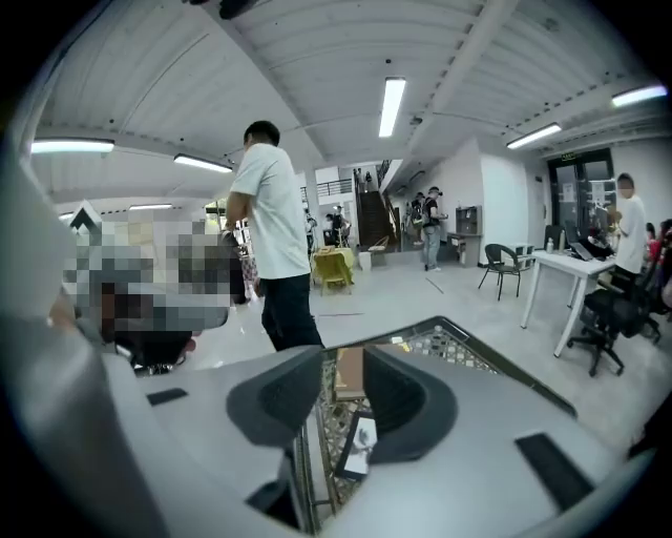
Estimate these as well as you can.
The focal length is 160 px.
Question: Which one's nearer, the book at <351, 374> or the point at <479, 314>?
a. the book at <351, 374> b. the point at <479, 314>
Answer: a. the book at <351, 374>

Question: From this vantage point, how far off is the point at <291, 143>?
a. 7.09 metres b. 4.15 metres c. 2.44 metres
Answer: c. 2.44 metres

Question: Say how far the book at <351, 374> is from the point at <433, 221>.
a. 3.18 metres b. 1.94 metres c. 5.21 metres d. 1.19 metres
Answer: a. 3.18 metres

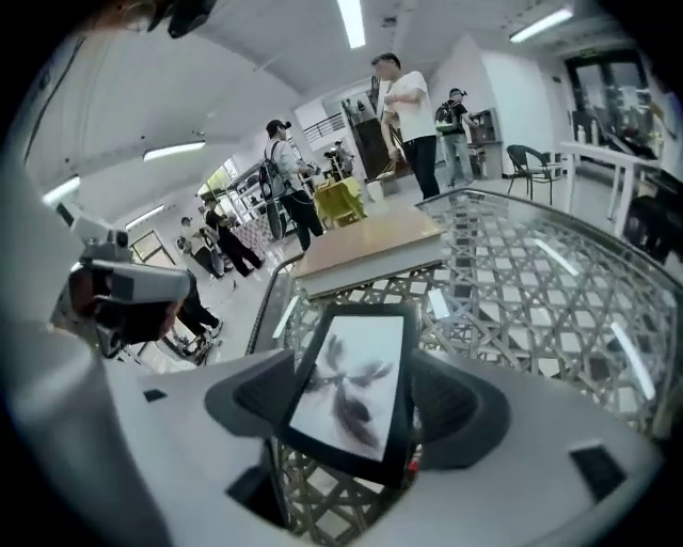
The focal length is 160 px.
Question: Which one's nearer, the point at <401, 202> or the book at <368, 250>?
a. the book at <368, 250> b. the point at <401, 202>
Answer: a. the book at <368, 250>

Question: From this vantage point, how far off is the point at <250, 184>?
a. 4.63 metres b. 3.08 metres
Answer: b. 3.08 metres

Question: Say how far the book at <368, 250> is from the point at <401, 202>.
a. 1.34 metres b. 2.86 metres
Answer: b. 2.86 metres

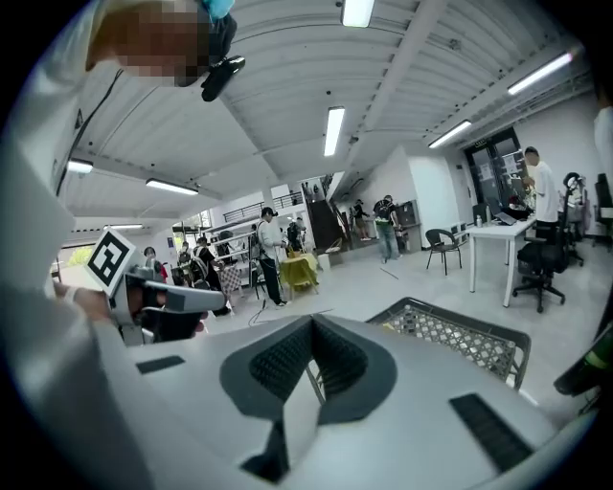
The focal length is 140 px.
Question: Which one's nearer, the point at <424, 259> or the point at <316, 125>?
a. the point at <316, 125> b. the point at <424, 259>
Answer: a. the point at <316, 125>

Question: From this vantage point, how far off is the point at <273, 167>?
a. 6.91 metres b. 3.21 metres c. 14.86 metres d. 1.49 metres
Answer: b. 3.21 metres

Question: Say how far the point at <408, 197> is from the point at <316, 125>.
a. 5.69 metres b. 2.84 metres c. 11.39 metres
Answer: b. 2.84 metres

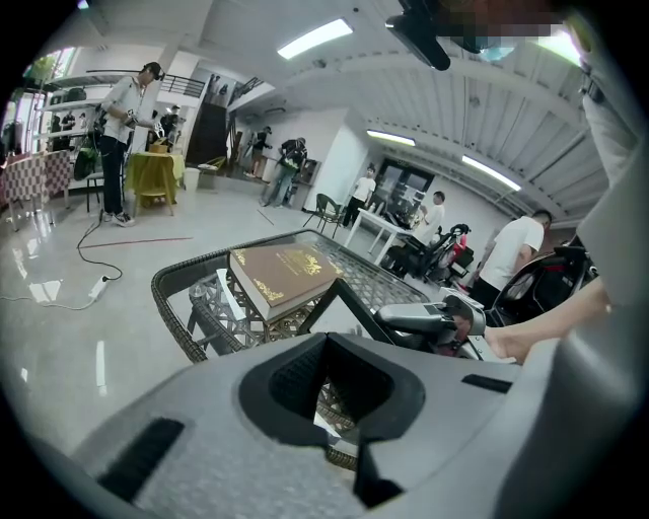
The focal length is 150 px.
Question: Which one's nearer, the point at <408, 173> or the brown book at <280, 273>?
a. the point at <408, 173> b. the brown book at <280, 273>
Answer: b. the brown book at <280, 273>

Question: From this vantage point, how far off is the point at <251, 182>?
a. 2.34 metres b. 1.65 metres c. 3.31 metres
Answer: c. 3.31 metres

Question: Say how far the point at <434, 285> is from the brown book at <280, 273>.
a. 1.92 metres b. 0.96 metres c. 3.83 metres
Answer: c. 3.83 metres

